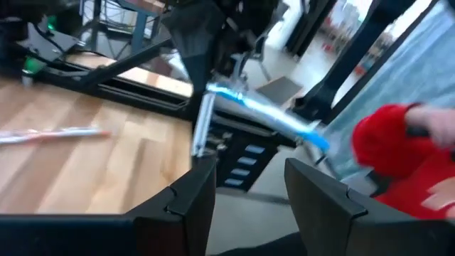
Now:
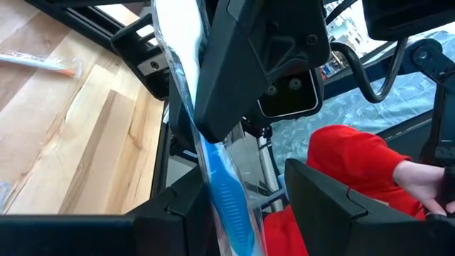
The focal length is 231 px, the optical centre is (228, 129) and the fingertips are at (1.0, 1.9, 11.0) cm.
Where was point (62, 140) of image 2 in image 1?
[106, 187]
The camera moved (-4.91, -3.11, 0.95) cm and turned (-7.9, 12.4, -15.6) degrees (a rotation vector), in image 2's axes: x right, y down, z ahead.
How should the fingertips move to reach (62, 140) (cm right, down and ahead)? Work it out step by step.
In image 1: (106, 187)
Lens distortion: small
Corrected for the turn = (106, 187) rotated by (7.9, -12.4, 15.6) degrees = (27, 114)
Shift in x = 27 − 62 = -35 px
Pixels from centre = 27 − 228 = -201 px
Depth = (focal length × move right − pixels from centre × move ahead) / shift = (231 × (-4.91) − (-201) × 0.95) / (-35) = (-1134.21 − (-190.95)) / (-35) = -943.26 / (-35) = 27.0 cm
Right of the camera ≈ -19.6 cm
Down from the camera ≈ 1.3 cm
Offset = (right, down, depth) − fingertips = (-19.6, 1.3, 27.0) − (1.0, 1.9, 11.0) = (-20.6, -0.6, 16.0) cm
Between the fingers? no
